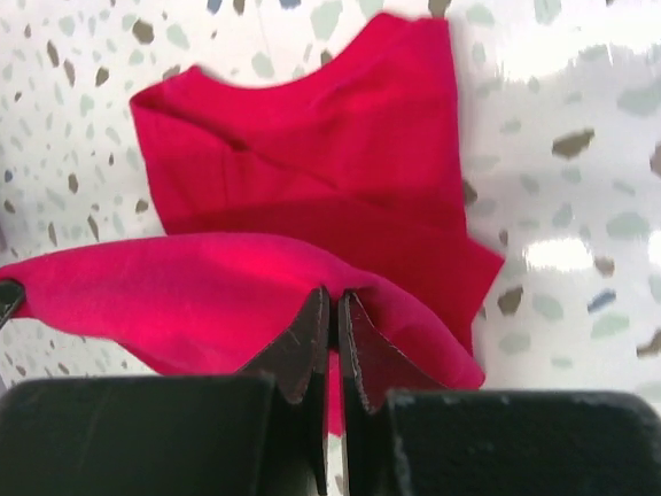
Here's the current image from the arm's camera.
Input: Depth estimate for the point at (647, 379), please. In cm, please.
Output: 23.7
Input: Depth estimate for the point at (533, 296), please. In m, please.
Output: 0.253
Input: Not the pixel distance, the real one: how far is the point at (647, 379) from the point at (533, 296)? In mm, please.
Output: 72
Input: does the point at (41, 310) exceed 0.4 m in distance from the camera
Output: no
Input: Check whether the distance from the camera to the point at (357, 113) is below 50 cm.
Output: yes
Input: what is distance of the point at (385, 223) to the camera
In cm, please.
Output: 27.0
